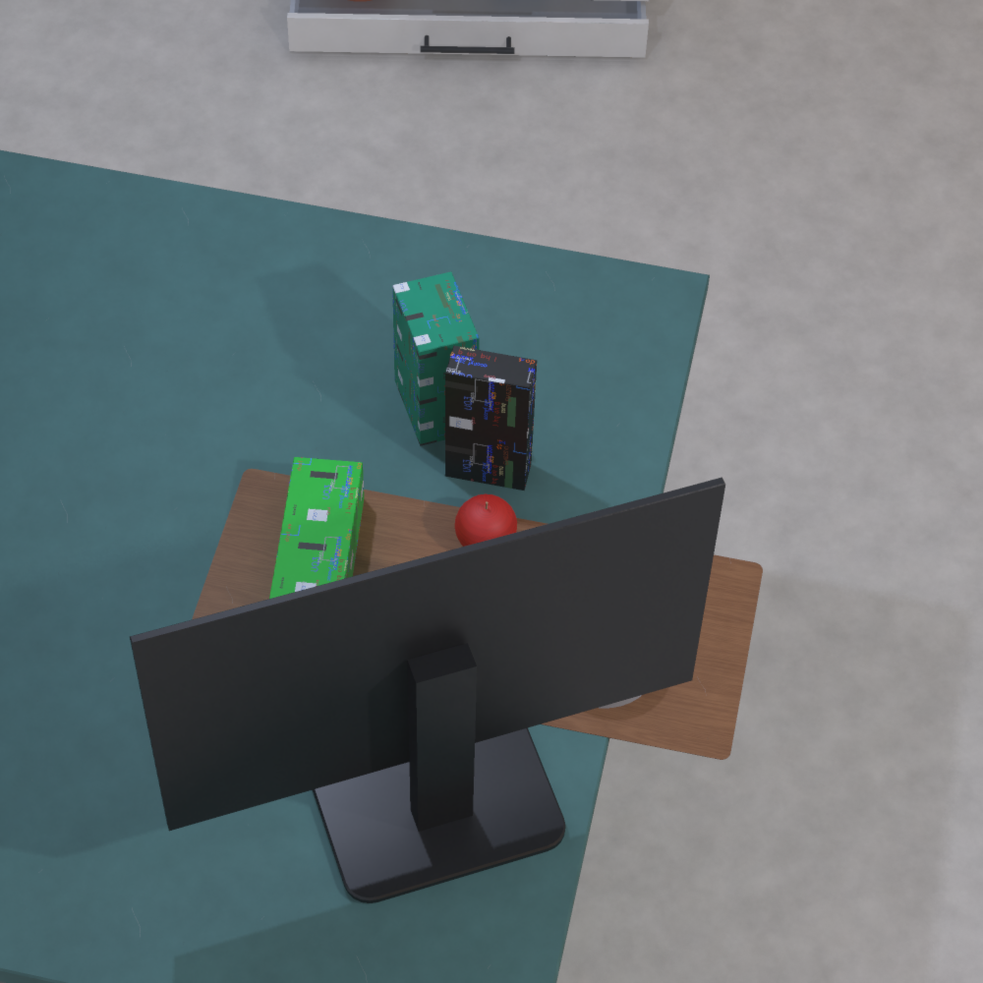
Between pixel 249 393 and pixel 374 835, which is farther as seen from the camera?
pixel 249 393

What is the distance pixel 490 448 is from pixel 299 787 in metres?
0.47

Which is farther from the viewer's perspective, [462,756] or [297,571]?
[297,571]

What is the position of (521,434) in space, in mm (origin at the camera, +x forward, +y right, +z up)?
(2359, 31, 58)

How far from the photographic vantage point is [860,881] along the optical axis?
2.99 metres

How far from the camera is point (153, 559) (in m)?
2.37

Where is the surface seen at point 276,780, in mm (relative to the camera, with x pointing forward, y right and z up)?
(2071, -194, -262)

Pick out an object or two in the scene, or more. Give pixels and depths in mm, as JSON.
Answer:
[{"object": "box", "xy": [428, 347], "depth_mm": 2343}]

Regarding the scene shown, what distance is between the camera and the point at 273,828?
7.195ft

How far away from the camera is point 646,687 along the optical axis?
2163 mm

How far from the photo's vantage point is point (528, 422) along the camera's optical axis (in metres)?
2.34

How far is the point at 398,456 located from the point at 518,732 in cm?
36.9

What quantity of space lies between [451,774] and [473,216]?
1.71 meters

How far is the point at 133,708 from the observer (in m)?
2.27

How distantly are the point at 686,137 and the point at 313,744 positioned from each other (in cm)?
198.4

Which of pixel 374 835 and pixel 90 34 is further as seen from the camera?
pixel 90 34

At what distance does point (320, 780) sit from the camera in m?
2.10

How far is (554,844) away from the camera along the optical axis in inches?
85.76
